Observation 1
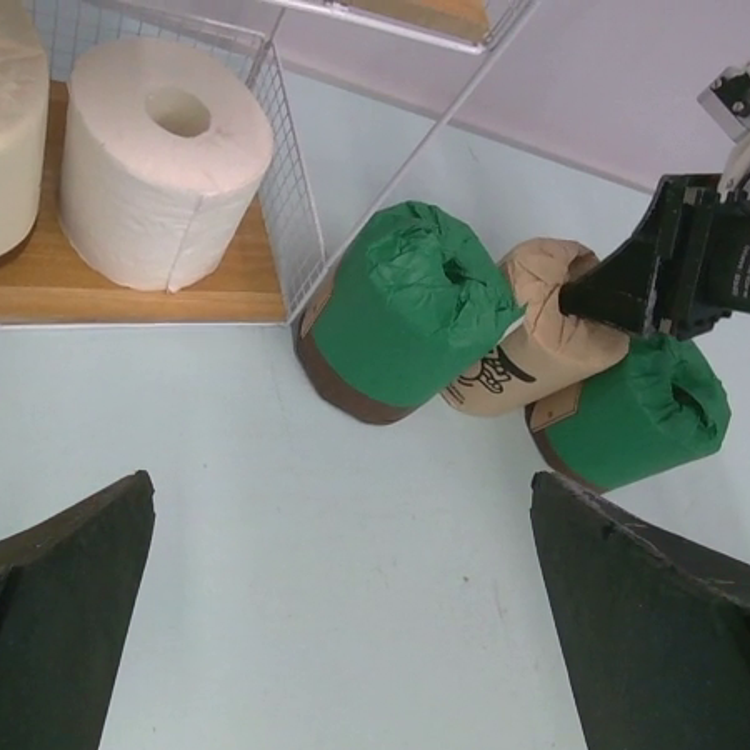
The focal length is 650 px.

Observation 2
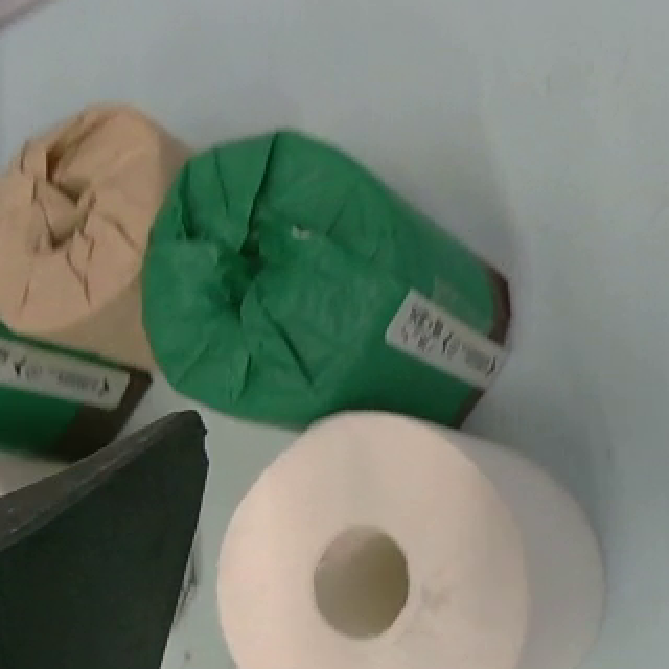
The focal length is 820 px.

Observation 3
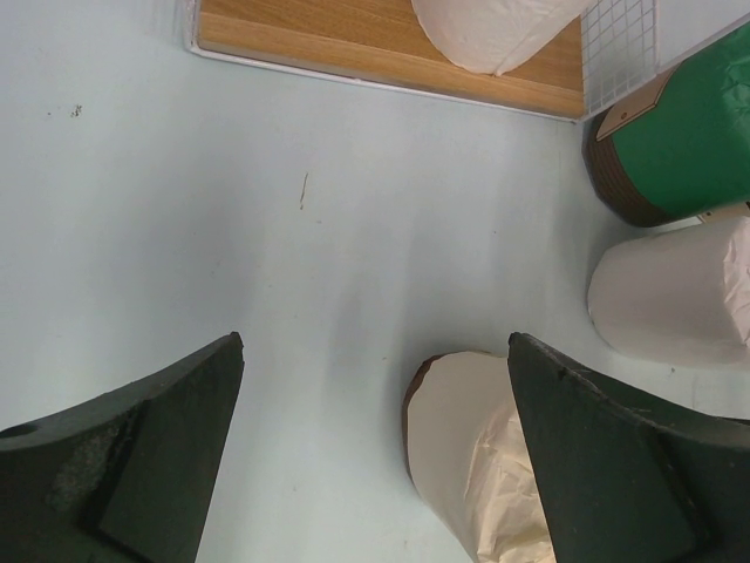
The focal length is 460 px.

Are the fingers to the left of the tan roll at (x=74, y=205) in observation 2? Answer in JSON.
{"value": false}

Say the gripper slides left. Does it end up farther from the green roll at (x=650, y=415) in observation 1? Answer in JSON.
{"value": true}

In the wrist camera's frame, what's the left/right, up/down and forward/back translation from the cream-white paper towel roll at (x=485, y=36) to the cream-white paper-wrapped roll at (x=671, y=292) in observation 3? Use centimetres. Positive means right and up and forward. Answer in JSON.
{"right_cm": 12, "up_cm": -17, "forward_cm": -1}

